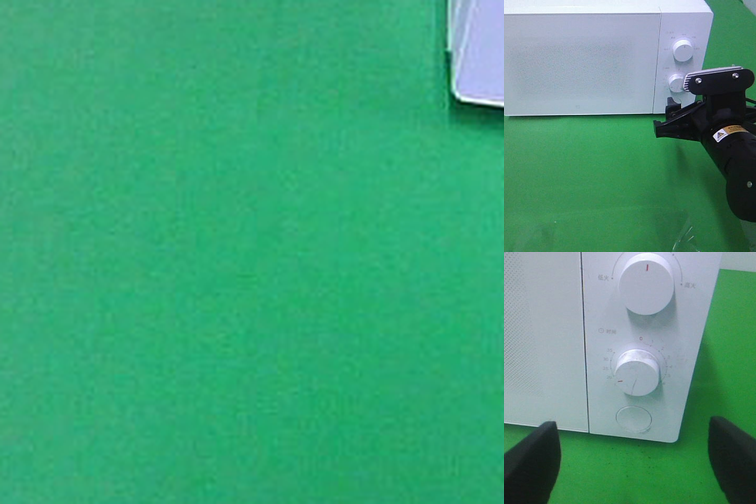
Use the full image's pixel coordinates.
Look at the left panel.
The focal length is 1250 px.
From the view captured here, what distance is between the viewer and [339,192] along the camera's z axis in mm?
506

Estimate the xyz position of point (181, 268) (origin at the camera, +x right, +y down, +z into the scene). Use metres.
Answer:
(-0.027, 0.006, 0.481)

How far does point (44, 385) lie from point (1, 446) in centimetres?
2.7

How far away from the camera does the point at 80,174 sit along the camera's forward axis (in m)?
0.512

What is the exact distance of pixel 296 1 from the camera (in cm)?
58.3

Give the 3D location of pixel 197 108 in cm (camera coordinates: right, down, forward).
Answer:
(-2.3, -6.2, 53.7)

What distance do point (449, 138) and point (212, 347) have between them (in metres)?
0.146

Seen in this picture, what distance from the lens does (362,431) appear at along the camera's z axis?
43.3 cm

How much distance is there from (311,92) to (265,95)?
20 millimetres

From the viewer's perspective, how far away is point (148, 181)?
0.510 metres

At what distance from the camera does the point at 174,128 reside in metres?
0.529

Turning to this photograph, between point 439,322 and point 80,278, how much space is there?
0.446 feet

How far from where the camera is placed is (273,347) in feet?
1.497

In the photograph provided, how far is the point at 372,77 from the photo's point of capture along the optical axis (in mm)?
550

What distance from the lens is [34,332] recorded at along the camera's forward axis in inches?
18.13

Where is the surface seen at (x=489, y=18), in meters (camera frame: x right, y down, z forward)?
(0.092, -0.090, 0.482)

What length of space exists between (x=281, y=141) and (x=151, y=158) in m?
0.055
